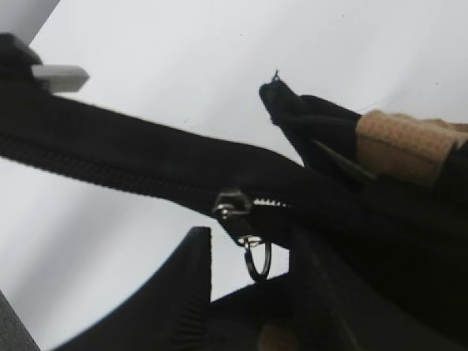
Robot, how far are your fingertips from the bag at (330, 319)? [cm]
5.0cm
